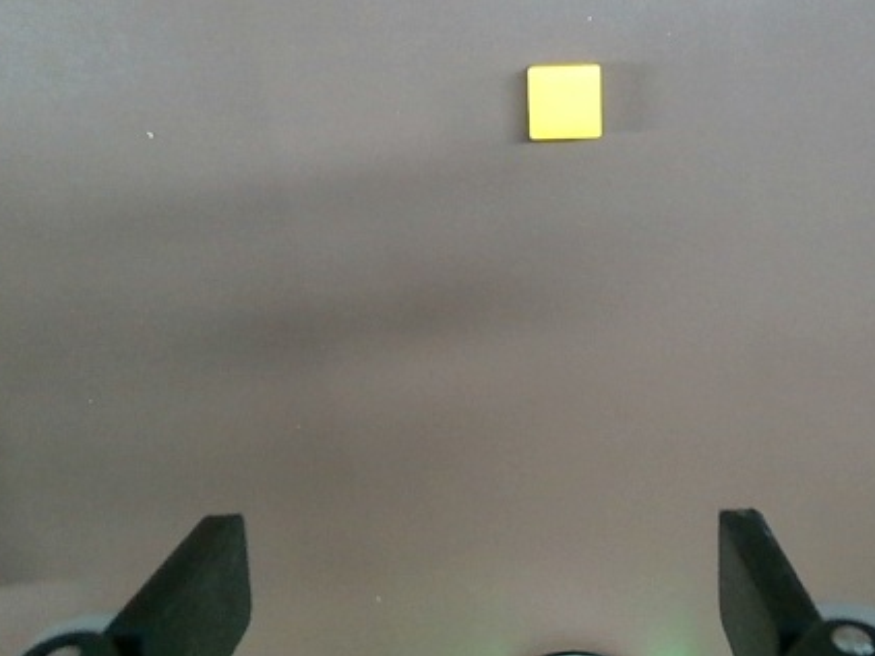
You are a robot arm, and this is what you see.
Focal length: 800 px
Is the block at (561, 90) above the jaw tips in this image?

Yes.

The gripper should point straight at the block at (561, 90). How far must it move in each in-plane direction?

Getting the TCP in line with the block at (561, 90) takes 31 millimeters right and 112 millimeters up.

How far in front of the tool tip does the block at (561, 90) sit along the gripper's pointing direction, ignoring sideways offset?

Projected onto the approach axis, the distance from the fingertips to the block at (561, 90) comes to 398 millimeters.

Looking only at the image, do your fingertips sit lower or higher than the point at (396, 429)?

In the image, the fingertips appear lower than the point at (396, 429).

